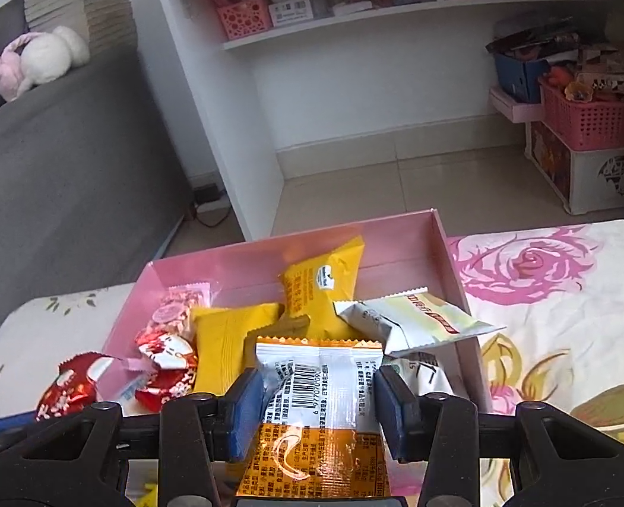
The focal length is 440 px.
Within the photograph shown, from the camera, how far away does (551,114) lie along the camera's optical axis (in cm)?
82.6

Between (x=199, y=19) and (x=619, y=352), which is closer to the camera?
(x=619, y=352)

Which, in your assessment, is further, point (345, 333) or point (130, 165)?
point (130, 165)

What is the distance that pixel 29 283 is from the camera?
1.979 ft

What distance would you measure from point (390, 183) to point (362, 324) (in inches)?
36.72

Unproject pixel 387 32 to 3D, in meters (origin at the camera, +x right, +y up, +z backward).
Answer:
(0.188, 0.559, -1.009)

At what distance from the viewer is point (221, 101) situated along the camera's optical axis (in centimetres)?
85.2

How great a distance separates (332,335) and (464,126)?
1052 millimetres

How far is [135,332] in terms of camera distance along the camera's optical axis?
33.0 centimetres

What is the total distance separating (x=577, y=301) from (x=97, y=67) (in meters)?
0.952

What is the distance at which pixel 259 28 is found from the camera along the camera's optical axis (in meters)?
0.891

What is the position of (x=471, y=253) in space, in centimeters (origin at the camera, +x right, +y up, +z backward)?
(13.0, 0.0, -34.7)

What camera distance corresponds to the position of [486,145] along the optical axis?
116.3 cm

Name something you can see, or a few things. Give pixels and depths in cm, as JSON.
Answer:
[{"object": "orange-white packet", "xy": [317, 412], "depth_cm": 12.6}]

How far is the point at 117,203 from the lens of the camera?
87.1 cm

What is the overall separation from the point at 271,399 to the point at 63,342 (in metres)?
0.350

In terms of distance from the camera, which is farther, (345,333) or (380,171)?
(380,171)

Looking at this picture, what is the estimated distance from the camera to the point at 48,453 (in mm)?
71
